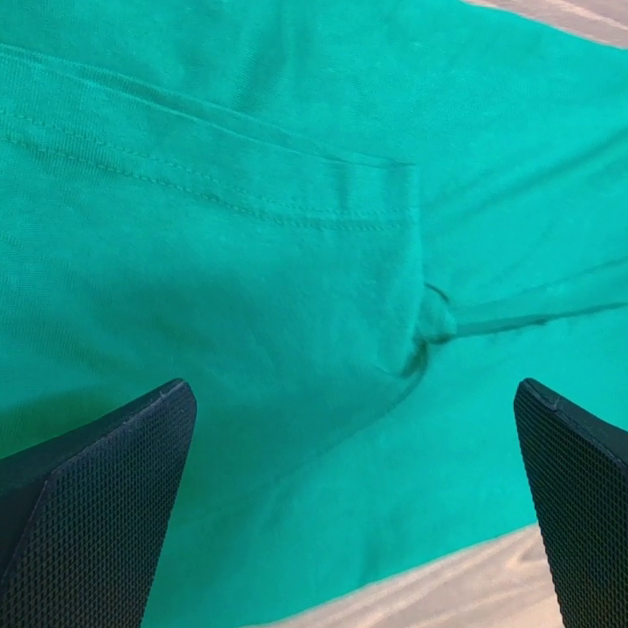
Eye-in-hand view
<question>Is the teal cloth @ (x=351, y=210) beyond where the jaws end up after a 20 centimeters advance along their pointing direction? Write 1 for yes and 0 for no.</question>
<answer>0</answer>
<question>What lateral offset do the fingertips have to make up to be aligned with the teal cloth @ (x=351, y=210) in centimetres?</question>
<answer>left 0.3</answer>
